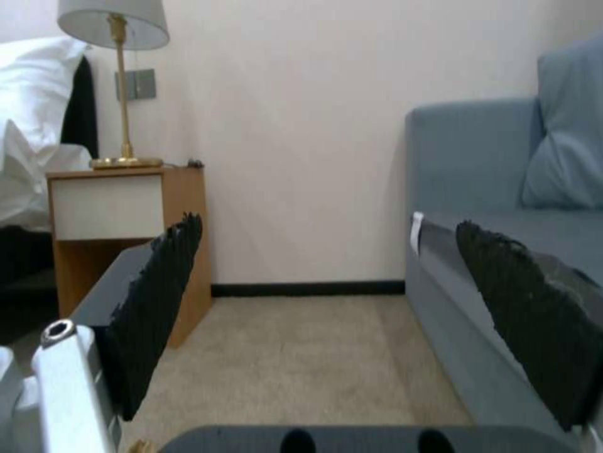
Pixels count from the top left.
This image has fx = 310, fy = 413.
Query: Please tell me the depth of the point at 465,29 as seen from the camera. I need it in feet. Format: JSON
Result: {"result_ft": 3.9}
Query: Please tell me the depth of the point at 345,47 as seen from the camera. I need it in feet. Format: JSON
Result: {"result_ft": 4.1}
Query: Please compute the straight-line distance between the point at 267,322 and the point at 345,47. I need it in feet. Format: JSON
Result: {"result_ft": 2.9}
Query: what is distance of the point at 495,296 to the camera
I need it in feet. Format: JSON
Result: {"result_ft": 0.3}
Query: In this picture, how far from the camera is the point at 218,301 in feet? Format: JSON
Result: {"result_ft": 4.4}
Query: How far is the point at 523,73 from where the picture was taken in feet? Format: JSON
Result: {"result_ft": 3.9}
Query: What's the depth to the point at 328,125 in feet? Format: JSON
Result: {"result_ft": 4.2}
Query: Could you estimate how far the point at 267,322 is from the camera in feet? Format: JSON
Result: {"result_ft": 3.8}
